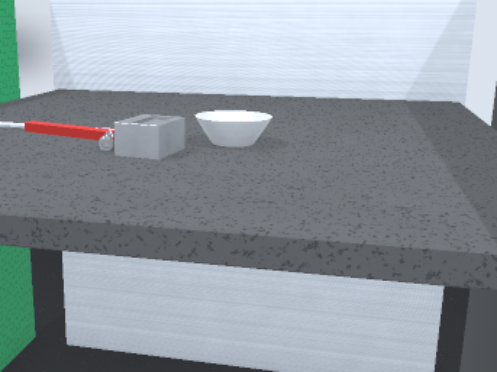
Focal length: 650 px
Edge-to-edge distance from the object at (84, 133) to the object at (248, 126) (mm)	107
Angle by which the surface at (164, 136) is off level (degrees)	90
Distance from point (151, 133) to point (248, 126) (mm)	130
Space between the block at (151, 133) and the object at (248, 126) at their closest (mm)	24
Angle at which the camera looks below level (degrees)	14
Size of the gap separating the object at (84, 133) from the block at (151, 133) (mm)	50
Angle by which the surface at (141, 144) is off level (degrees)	90
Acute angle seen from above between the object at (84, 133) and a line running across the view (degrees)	25
